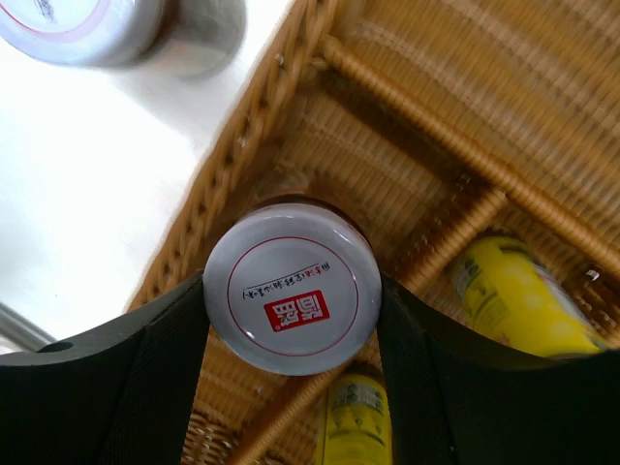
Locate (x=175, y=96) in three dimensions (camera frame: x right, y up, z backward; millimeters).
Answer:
(-76, 80, -212)

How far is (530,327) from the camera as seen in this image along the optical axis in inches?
5.11

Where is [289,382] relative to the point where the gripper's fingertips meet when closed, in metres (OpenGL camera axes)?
(-0.008, -0.077, -0.098)

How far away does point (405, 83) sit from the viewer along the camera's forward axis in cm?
18.7

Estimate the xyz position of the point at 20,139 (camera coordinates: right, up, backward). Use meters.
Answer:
(-0.183, 0.062, -0.237)

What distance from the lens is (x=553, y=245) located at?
202 mm

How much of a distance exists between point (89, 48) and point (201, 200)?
0.069 meters

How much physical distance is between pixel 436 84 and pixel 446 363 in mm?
155

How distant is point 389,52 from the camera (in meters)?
0.183

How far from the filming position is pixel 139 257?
0.836 feet

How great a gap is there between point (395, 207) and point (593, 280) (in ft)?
0.352

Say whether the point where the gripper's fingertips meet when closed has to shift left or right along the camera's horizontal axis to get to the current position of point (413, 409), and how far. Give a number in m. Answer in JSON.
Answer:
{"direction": "right", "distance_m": 0.032}

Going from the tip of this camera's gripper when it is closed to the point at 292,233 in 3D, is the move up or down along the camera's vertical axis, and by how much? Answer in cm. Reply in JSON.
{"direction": "up", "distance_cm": 1.8}

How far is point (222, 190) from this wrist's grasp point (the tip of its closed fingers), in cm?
5.1

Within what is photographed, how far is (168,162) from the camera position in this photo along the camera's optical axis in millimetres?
227

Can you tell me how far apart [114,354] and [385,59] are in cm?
17.3

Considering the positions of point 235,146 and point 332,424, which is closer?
point 235,146

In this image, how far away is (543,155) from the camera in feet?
0.616

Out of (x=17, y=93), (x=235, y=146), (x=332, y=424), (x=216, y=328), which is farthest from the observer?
(x=17, y=93)

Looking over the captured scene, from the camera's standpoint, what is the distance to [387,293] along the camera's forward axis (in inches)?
4.87

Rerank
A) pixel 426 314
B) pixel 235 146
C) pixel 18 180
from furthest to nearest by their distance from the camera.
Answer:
pixel 18 180
pixel 235 146
pixel 426 314

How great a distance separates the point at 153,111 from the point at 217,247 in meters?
0.132

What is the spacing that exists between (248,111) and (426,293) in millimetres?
146

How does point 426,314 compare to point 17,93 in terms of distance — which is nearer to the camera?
point 426,314

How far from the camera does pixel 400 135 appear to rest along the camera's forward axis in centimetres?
19.7

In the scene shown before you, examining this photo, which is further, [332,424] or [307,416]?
[307,416]

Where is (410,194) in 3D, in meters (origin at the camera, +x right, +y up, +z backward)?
(0.054, 0.024, -0.207)
